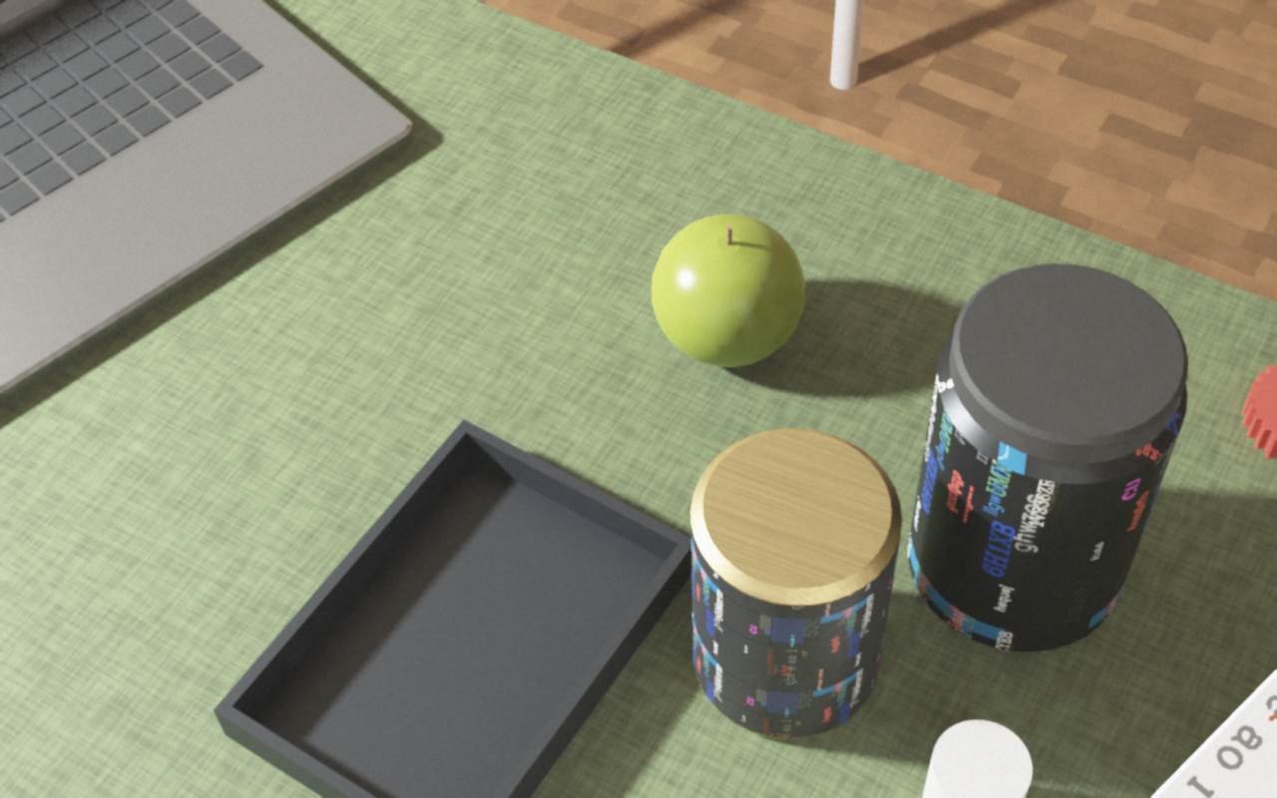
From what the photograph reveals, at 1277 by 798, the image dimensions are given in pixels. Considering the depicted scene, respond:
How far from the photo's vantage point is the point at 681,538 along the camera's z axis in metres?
0.715

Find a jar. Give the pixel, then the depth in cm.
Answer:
(1045,454), 59.7 cm

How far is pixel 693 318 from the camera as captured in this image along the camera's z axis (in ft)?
2.473

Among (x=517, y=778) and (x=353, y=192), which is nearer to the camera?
(x=517, y=778)

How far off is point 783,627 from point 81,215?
43.0 cm

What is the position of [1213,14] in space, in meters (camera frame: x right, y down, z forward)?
(0.627, -0.419, 1.920)

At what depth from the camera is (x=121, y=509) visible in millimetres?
758

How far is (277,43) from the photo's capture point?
91.7 cm

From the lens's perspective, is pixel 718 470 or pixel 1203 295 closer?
pixel 718 470

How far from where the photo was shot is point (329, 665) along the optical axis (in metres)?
0.706

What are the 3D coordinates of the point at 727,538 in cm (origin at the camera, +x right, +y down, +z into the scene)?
(3.1, 4.8, 61.0)

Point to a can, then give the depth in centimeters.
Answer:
(791, 580), 59.9 centimeters

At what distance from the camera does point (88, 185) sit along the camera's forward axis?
0.859m

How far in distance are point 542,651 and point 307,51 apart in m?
0.373

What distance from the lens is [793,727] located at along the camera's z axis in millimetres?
671

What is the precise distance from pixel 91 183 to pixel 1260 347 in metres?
0.557

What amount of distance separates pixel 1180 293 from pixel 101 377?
1.627 feet

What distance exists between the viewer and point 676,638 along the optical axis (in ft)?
2.334

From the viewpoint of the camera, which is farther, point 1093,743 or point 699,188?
point 699,188
